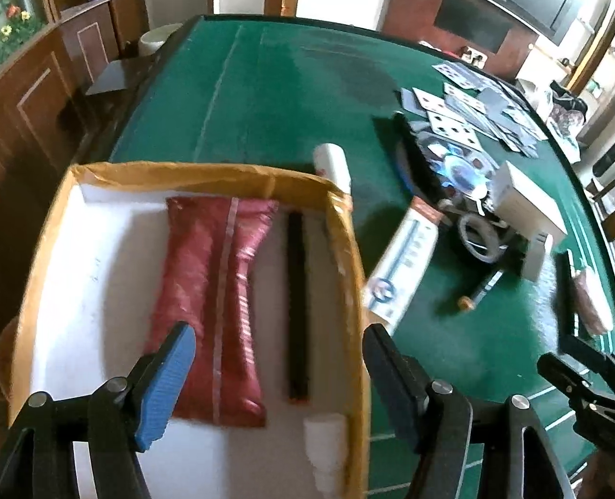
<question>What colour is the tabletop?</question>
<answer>Dark green</answer>
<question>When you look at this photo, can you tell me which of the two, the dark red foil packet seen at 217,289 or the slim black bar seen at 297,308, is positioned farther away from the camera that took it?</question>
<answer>The slim black bar</answer>
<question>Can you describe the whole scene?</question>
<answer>An open box with a white interior and tan edges sits on a table, holding a shiny packet, a slim dark stick and a small whitish item. Beside it is a clutter of objects, including a roll of tape and a small white box, with playing cards spread out further back. Black gripper fingers reach in from the bottom of the view.</answer>
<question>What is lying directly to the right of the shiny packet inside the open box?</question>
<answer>A slim black stick</answer>
